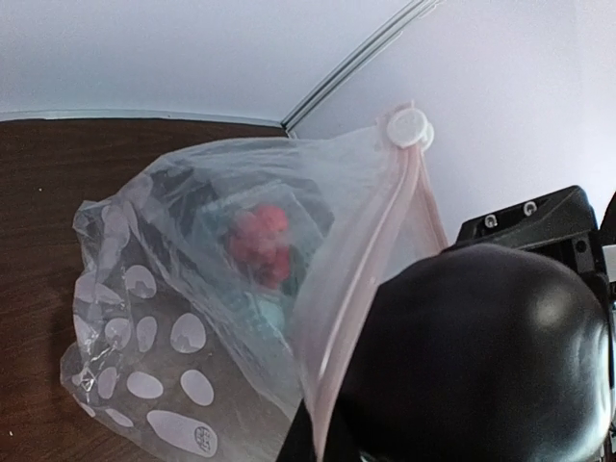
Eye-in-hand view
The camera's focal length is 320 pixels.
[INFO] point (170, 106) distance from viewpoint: 0.56 m
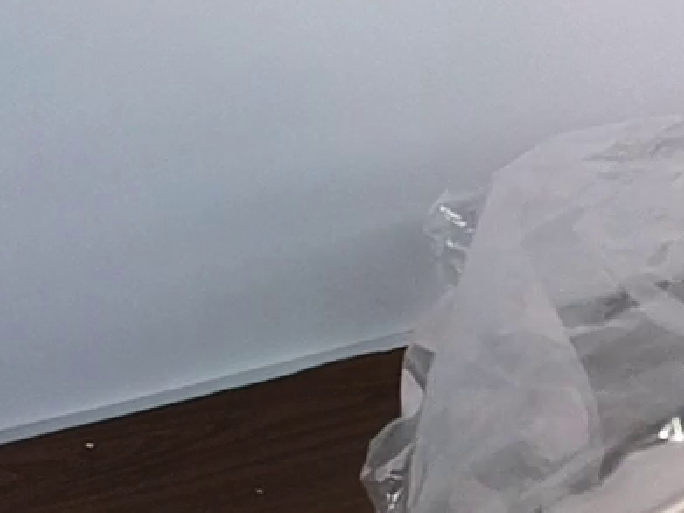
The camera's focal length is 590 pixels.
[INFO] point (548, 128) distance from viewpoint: 0.51 m
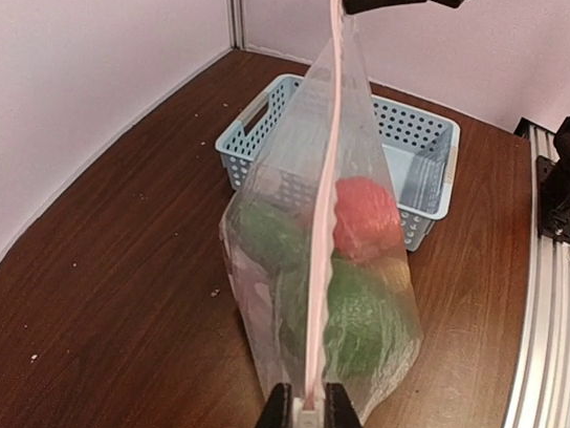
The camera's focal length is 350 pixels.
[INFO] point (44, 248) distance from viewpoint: 0.44 m
